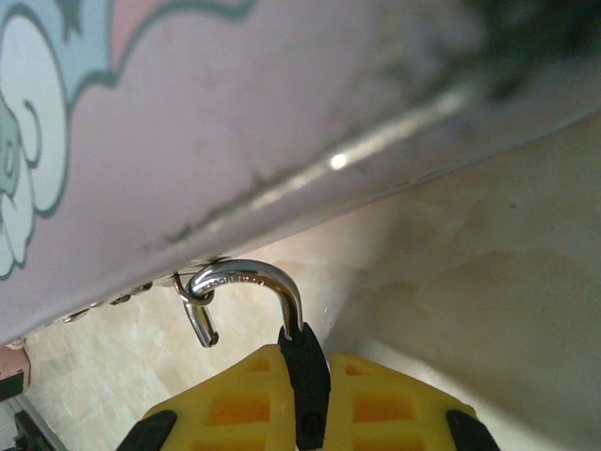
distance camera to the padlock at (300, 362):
0.082 m
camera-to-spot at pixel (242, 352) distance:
0.148 m
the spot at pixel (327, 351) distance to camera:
0.119 m
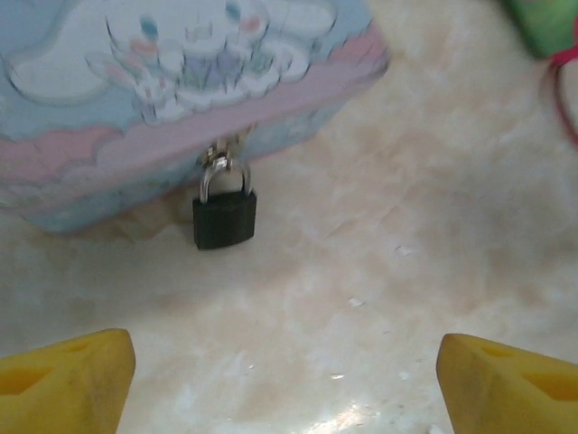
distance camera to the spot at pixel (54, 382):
0.065 m
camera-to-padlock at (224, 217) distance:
0.175 m
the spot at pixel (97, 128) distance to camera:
0.115 m
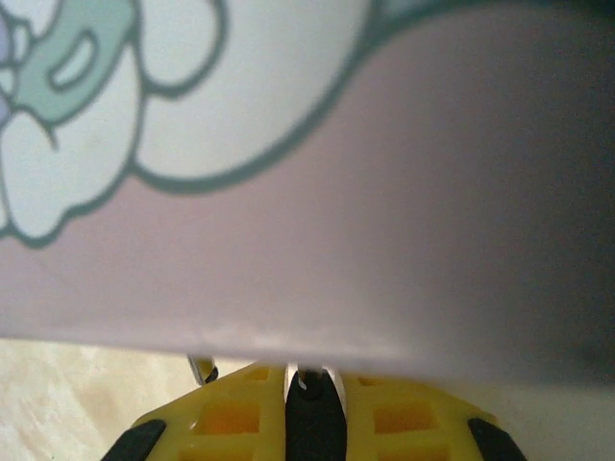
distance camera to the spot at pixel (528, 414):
0.081 m
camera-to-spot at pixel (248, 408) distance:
0.070 m
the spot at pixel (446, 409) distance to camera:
0.066 m
